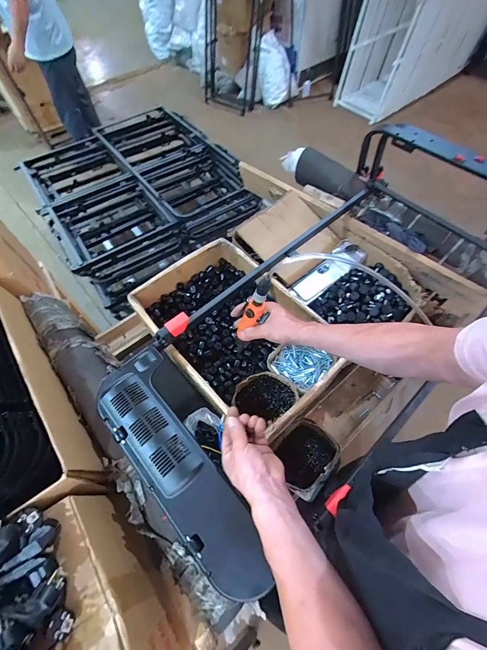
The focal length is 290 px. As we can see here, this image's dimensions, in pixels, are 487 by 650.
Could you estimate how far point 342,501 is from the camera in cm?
47.2

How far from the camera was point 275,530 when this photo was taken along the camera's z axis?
403 millimetres

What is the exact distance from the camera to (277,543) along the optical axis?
39.1 centimetres

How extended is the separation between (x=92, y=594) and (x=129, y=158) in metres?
2.53

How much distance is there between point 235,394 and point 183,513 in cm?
31.3

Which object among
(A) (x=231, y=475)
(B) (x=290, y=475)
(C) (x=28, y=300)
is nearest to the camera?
(A) (x=231, y=475)

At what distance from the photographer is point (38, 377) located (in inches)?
24.40

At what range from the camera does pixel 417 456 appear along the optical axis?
0.30m

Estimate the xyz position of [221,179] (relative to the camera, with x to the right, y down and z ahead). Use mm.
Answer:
(-147, -965, 1958)

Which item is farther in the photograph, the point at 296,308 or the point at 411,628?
the point at 296,308

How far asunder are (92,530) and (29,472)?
157mm

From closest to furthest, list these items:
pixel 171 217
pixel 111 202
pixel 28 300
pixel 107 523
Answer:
pixel 107 523 < pixel 28 300 < pixel 171 217 < pixel 111 202

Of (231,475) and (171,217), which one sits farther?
(171,217)

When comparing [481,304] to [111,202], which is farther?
[111,202]

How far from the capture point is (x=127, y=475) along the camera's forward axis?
580mm

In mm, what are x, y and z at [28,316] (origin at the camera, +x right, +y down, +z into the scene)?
(-553, -22, 757)

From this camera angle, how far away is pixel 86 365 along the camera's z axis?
2.274 feet

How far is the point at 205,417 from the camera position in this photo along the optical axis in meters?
0.64

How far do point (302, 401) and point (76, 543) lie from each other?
46.9 cm

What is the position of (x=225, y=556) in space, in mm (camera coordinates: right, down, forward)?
(-29, 374, 475)

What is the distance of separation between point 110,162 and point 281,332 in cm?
201.6

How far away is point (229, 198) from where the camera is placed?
5.154ft

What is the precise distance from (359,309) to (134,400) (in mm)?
651
